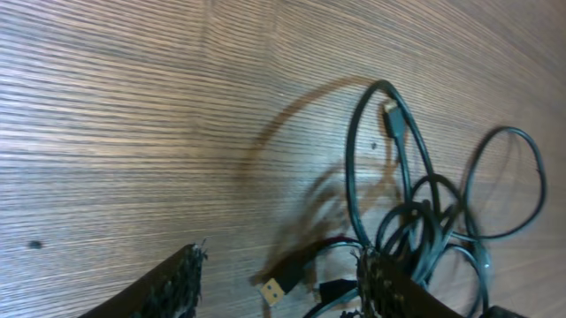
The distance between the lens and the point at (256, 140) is 16.8 cm.
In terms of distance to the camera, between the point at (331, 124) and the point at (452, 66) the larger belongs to the point at (452, 66).
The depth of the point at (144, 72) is 13.3 cm.
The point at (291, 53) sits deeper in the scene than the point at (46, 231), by 4.8 cm.
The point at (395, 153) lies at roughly 23.4 cm from the camera.
